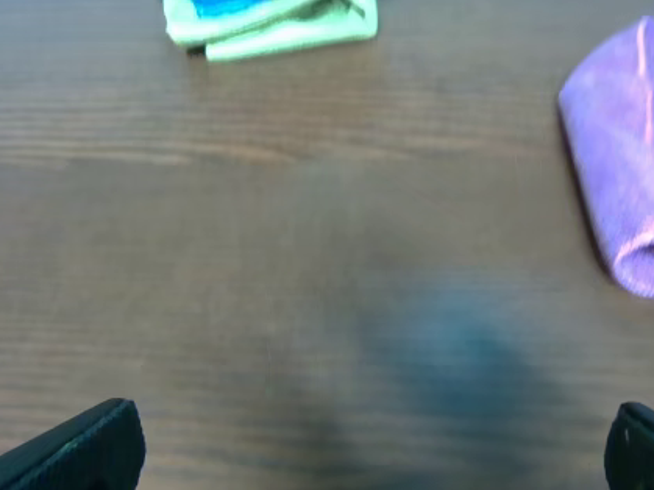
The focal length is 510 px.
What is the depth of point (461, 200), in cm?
29.0
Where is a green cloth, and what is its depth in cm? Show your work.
Pixel: (325, 13)
Edge pixels: (168, 29), (377, 3)
Apparent span = √((377 − 168)² + (29 − 3)²) = 211 px
Actual span ≈ 15.2 cm
Distance from the camera = focal length × actual span / apparent span = 510 × 15.2 / 211 = 36.7 cm
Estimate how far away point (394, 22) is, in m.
0.409
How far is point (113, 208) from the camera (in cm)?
28.7
